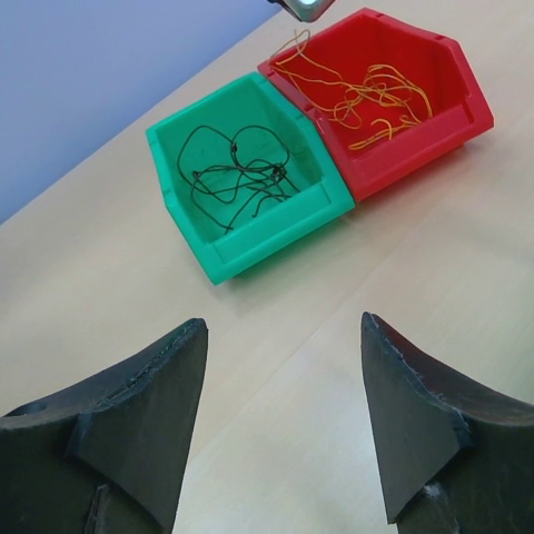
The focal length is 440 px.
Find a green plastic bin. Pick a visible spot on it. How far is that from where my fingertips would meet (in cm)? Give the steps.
Where the fingertips would meet: at (282, 327), depth ≈ 14.9 cm
Green plastic bin: at (249, 102), depth ≈ 40.8 cm
Ahead = object depth - fingertip depth = 40.8 - 14.9 = 25.9 cm
Right of the fingertips ≈ -4.0 cm
Down from the fingertips ≈ -17.5 cm
Total distance = √(ahead² + right² + down²) = √(25.9² + (-4.0)² + (-17.5)²) = 31.5 cm
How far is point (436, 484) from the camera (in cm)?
6.9
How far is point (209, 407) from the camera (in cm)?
28.8
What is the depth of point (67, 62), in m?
0.606
